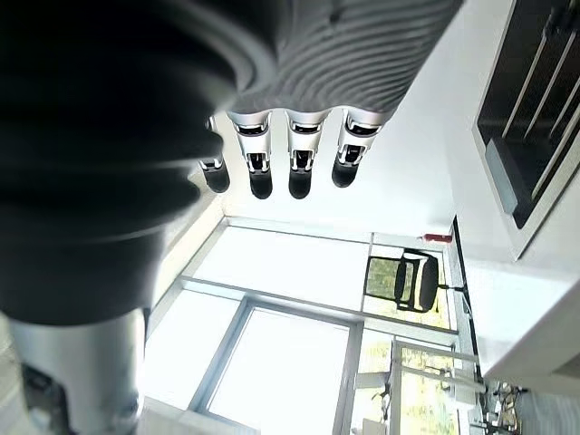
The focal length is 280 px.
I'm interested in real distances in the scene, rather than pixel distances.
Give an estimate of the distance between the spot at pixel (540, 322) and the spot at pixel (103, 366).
39.1cm.
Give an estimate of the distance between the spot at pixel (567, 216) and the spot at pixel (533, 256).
6.4cm.
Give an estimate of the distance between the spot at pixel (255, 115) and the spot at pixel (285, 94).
2.9cm.
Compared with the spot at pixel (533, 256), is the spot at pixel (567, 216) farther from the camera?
No.
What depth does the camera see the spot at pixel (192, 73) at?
5.5cm.
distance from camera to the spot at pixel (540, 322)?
29.1cm.
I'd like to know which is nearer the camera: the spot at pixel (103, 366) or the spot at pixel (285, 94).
The spot at pixel (103, 366).
